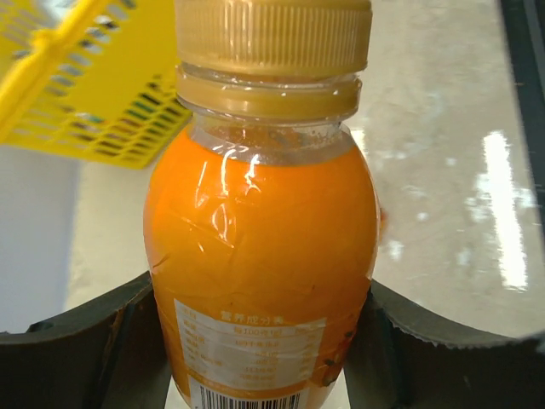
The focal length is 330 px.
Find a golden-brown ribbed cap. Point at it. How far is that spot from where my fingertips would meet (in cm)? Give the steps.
Where the fingertips would meet: at (259, 262), depth ≈ 14.8 cm
Golden-brown ribbed cap: at (315, 38), depth ≈ 5.4 cm
Ahead = object depth − fingertip depth = 5.4 − 14.8 = -9.4 cm
Right of the fingertips ≈ 1.4 cm
Down from the fingertips ≈ -5.2 cm
Distance = √(ahead² + right² + down²) = √((-9.4)² + 1.4² + (-5.2)²) = 10.8 cm
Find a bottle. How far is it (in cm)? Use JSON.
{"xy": [261, 219], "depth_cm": 6.5}
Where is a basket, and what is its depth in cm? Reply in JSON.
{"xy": [88, 93], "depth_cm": 38.7}
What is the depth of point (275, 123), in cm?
6.1
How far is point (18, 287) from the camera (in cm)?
52.6
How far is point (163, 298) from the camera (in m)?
0.080
